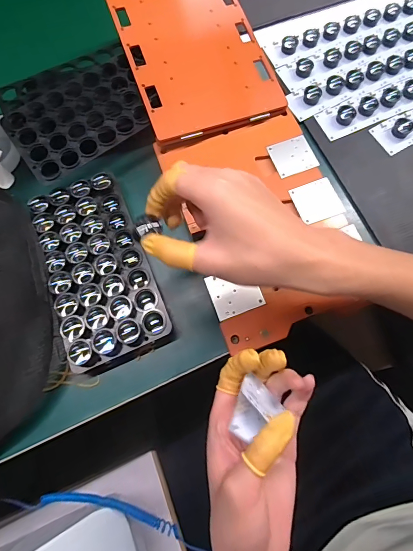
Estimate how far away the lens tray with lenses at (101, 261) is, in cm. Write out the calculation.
Edges: (58, 189), (126, 362)
Real size ≈ 19.3 cm
Size in pixels = √((126 − 58)² + (362 − 189)²) = 186 px
Focal length ≈ 360 px
Distance from the camera = focal length × real size / size in pixels = 360 × 19.3 / 186 = 37.4 cm
